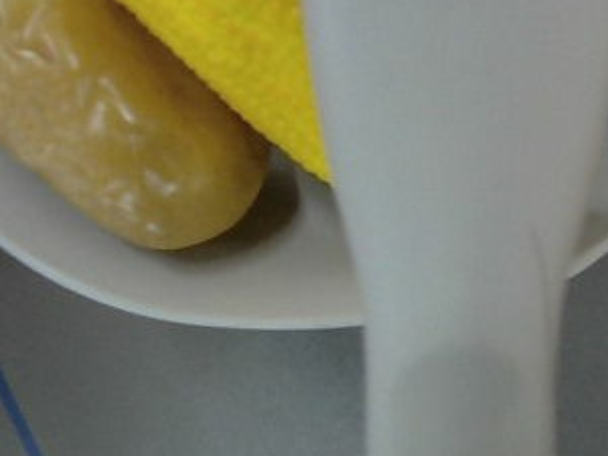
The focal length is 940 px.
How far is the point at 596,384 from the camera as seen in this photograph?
0.873ft

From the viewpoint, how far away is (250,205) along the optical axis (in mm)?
246

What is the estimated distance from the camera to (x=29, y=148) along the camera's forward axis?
24.9 centimetres

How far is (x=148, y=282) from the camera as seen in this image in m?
0.247

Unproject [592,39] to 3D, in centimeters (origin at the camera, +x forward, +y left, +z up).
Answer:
(10.7, -3.3, 2.2)

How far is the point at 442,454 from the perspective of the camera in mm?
103

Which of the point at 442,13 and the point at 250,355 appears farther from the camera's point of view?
the point at 250,355

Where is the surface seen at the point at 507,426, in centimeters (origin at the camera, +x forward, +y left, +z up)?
(10.3, -2.3, -2.2)

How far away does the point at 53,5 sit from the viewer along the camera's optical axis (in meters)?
0.232

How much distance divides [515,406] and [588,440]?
0.615ft

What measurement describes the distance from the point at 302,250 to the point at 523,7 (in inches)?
5.89

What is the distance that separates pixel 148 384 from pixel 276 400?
6.5 centimetres

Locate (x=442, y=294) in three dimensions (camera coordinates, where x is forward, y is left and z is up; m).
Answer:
(0.105, -0.016, -0.008)

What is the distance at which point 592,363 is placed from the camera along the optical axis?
26.4 cm

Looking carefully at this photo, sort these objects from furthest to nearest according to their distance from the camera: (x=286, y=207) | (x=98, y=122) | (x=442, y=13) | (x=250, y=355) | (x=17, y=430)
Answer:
(x=17, y=430) > (x=250, y=355) > (x=286, y=207) > (x=98, y=122) > (x=442, y=13)

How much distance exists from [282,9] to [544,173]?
101mm

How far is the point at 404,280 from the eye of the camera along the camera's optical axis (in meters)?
0.107

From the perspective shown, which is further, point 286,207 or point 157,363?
point 157,363

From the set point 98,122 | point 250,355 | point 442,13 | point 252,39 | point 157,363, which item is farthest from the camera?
point 157,363

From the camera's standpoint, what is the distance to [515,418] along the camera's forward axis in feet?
0.338

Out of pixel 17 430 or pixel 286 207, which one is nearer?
pixel 286 207

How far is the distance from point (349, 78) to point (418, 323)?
2.9 centimetres
